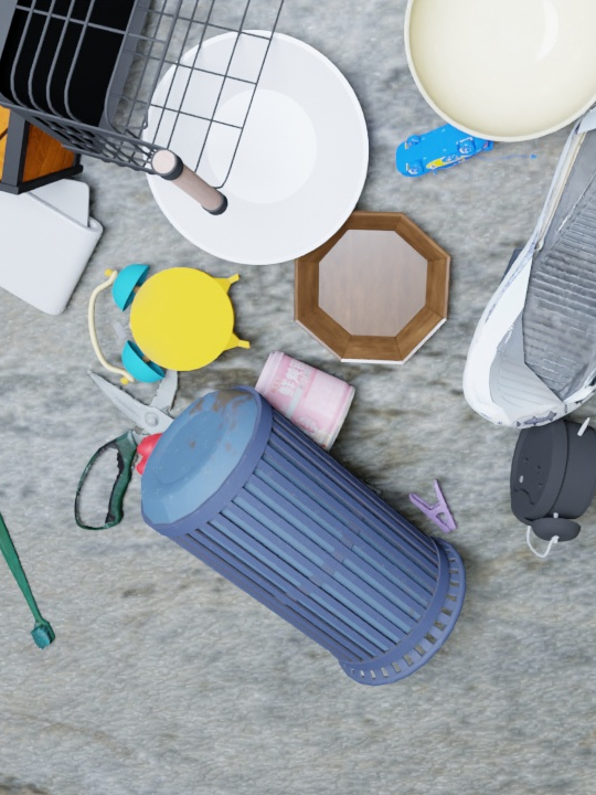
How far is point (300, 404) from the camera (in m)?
0.807
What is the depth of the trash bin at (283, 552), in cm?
79.9
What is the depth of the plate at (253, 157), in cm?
79.0
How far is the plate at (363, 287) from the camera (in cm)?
82.1
